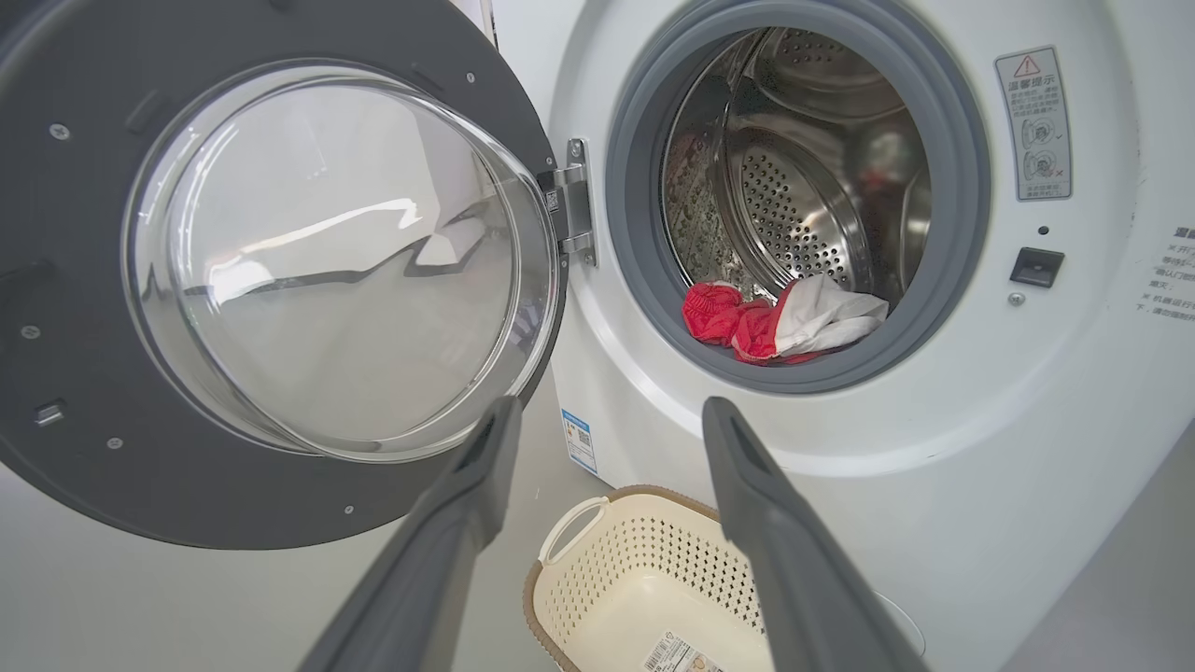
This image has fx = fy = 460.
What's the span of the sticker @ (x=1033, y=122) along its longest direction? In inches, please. 3.2 in
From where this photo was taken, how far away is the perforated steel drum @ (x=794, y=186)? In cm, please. 69.7 cm
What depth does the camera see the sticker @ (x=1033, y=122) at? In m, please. 0.238 m
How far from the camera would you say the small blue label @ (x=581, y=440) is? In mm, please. 727 mm
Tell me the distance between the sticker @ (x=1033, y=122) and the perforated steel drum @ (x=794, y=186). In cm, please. 47.7 cm
